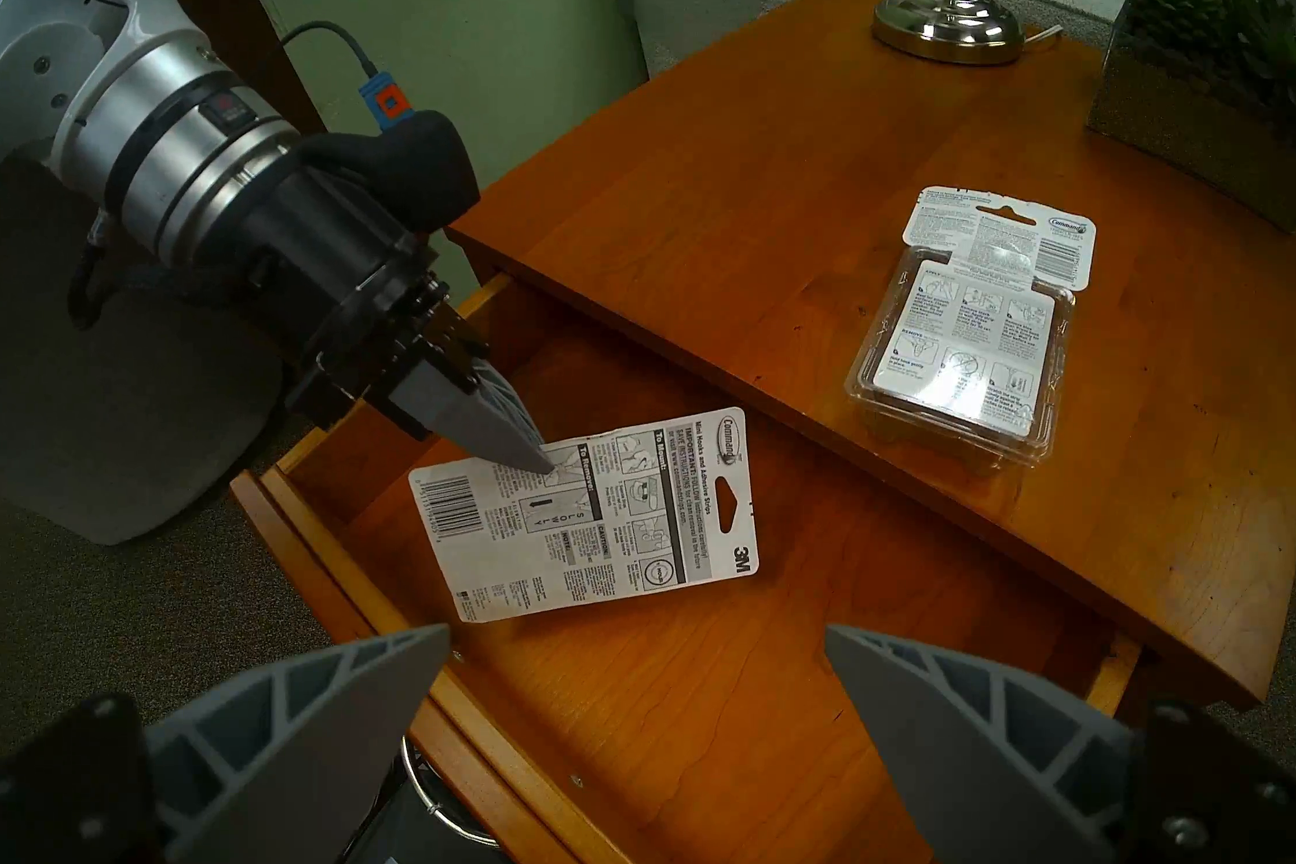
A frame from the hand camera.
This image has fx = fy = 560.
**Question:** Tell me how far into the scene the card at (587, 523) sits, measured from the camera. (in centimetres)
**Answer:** 29.3 centimetres

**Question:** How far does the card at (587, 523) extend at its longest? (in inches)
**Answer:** 6.7 inches

